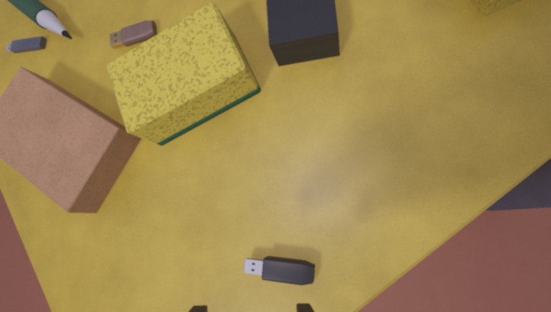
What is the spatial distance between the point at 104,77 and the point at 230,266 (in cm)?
18.5

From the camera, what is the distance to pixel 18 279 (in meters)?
1.072

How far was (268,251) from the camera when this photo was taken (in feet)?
0.613

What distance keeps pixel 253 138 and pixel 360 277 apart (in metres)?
0.109

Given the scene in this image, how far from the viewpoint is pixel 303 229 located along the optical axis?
185 millimetres

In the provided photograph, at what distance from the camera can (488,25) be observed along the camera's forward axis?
18.3cm

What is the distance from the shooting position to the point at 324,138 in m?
0.193

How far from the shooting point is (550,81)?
16.9cm

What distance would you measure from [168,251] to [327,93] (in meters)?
0.151

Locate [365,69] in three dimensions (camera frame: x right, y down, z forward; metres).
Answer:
(0.059, -0.057, 0.196)

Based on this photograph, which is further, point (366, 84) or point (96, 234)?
point (96, 234)

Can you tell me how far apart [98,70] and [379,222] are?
0.249m

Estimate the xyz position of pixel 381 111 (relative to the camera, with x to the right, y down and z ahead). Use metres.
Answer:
(0.067, -0.028, 0.188)

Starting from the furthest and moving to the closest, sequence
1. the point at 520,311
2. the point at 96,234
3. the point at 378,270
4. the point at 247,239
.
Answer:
the point at 520,311 > the point at 96,234 > the point at 247,239 > the point at 378,270

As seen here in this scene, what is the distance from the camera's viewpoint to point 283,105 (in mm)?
204

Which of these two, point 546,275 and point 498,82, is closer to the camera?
point 498,82

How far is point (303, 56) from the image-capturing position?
0.201 meters

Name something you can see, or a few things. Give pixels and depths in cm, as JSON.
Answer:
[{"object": "plug", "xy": [281, 270], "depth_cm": 17.1}, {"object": "box", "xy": [62, 142], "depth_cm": 21.1}, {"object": "sponge", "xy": [182, 77], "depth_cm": 18.4}, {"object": "marker", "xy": [41, 15], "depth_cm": 25.7}]
